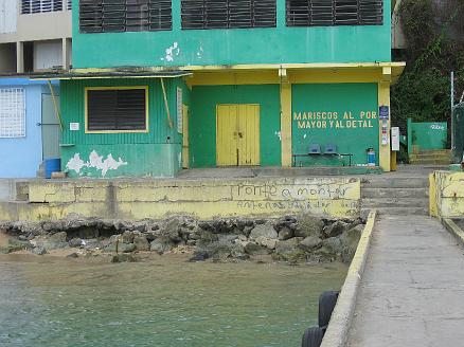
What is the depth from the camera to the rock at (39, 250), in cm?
1776.6
